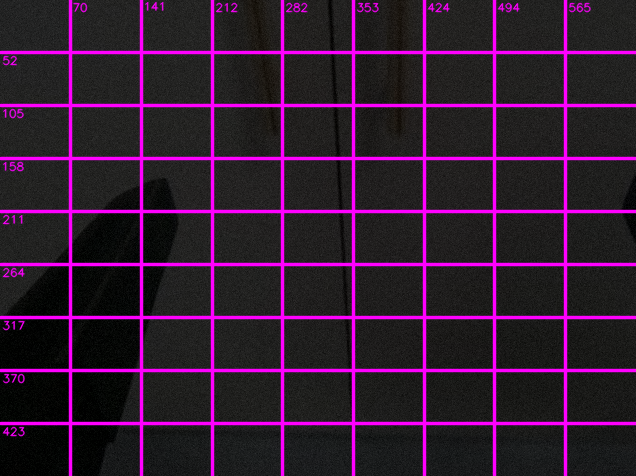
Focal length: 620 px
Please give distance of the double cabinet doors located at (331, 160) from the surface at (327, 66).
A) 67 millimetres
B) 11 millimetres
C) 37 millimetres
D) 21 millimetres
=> A
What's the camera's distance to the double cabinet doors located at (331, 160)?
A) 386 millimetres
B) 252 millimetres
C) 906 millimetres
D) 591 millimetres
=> A
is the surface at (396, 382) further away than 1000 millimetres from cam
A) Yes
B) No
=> B
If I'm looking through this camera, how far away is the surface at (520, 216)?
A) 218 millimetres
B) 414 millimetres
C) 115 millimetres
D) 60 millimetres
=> B
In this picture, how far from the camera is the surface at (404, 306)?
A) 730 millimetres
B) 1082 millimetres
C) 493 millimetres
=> C
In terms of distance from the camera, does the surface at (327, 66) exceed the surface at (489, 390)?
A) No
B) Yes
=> A
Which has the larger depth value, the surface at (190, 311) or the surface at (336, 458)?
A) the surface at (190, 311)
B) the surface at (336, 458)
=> B
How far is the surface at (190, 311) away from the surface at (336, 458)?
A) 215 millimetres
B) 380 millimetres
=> B
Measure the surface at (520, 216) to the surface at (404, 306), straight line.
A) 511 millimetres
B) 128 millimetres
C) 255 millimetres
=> B
